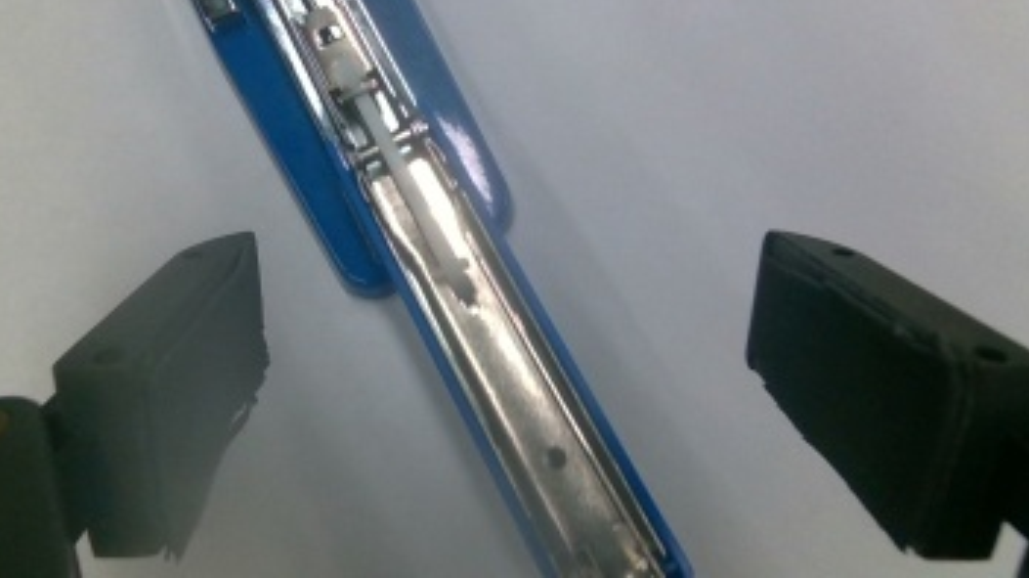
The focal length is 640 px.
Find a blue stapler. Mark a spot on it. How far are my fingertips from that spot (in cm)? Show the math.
Where the fingertips would meet: pixel (497, 262), depth ≈ 11.2 cm
Blue stapler: pixel (318, 27), depth ≈ 15.5 cm
Ahead = object depth - fingertip depth = 15.5 - 11.2 = 4.3 cm
Right of the fingertips ≈ -4.0 cm
Down from the fingertips ≈ -5.5 cm
Total distance = √(ahead² + right² + down²) = √(4.3² + (-4.0)² + (-5.5)²) = 8.0 cm
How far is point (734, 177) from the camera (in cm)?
17.0
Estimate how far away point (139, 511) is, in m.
0.067
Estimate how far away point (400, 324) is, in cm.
16.1
